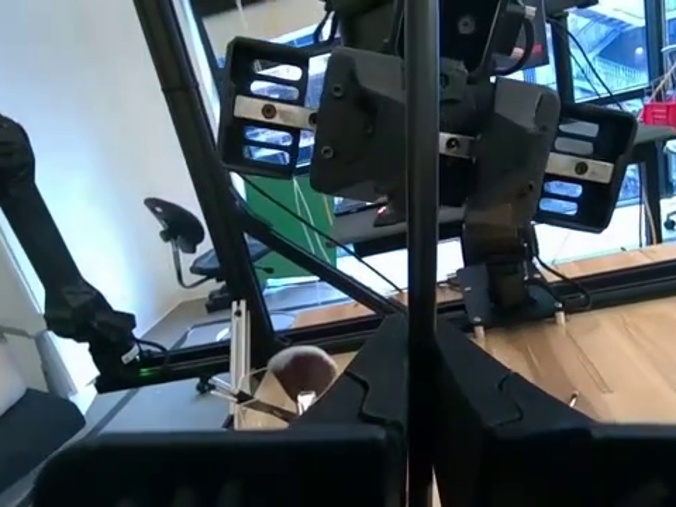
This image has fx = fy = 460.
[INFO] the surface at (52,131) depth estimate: 267 centimeters
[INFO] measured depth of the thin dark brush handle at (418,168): 8 centimeters
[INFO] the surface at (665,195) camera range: 283 centimeters
